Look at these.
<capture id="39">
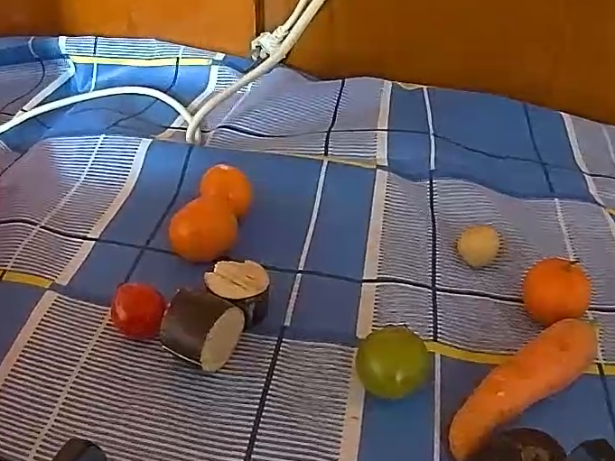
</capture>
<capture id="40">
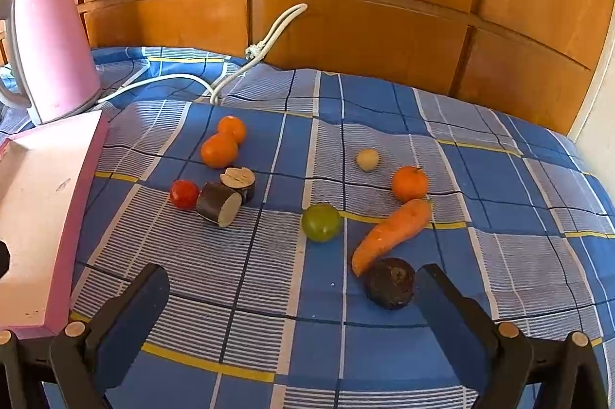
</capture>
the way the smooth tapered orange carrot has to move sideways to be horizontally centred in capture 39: left.
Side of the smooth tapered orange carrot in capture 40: right.
